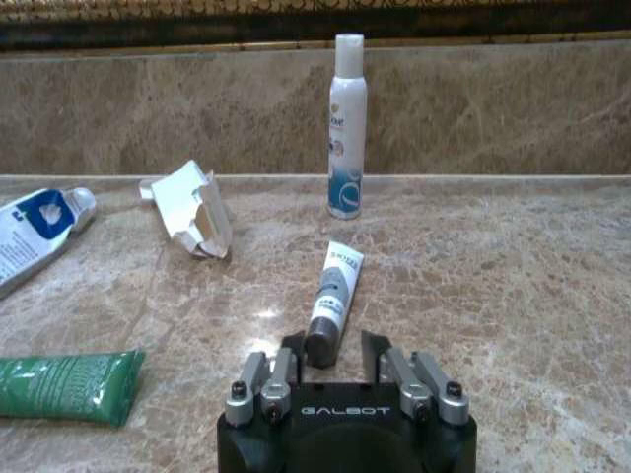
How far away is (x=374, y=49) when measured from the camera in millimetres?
387

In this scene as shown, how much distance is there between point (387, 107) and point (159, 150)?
320 millimetres

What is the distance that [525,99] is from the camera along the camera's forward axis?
0.384m

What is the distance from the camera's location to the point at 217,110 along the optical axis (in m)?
0.429

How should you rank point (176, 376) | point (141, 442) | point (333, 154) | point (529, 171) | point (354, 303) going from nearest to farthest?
point (141, 442) → point (176, 376) → point (354, 303) → point (333, 154) → point (529, 171)

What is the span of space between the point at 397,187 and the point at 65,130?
47.1 cm

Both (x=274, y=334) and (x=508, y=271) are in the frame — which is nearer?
(x=274, y=334)

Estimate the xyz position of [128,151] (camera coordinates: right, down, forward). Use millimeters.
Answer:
(-272, -99, 459)

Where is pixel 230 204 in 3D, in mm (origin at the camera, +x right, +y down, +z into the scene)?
(-108, -35, 397)

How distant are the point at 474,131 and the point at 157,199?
0.383 m

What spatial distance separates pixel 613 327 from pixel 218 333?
28.8 cm

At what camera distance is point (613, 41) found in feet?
1.168

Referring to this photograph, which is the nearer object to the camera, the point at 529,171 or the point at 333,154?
the point at 333,154

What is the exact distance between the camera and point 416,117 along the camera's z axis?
40.5 cm

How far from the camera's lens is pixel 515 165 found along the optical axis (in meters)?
0.408

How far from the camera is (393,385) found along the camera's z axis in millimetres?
140

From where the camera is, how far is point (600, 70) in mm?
365

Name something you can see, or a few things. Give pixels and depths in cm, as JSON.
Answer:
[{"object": "green tube", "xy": [69, 388], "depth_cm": 18.8}, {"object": "blue label", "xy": [347, 125], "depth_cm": 32.1}, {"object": "torn white packet", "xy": [189, 209], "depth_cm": 31.0}, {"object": "small white tube", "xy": [333, 297], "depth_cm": 24.1}]
